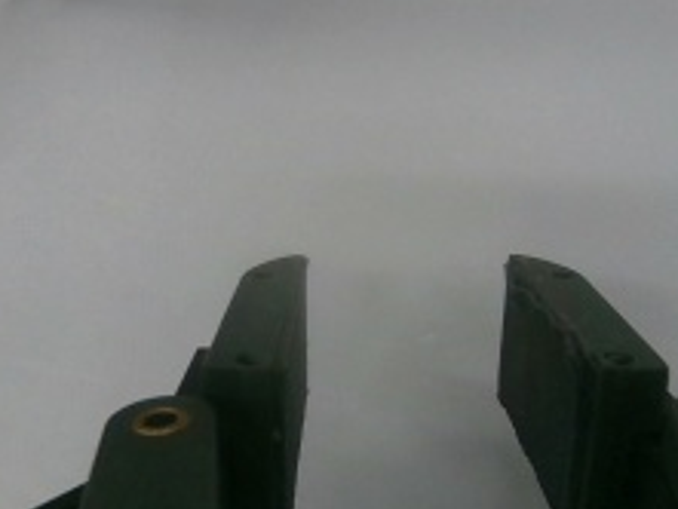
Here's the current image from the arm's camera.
Determine whether the point at (363, 302) is positioned farther from the camera than the point at (268, 424).
Yes
Determine whether the point at (357, 464) is positioned farther from the camera than the point at (498, 65).
No
Determine whether the point at (572, 265) is positioned farther from the camera than the point at (222, 118).
No
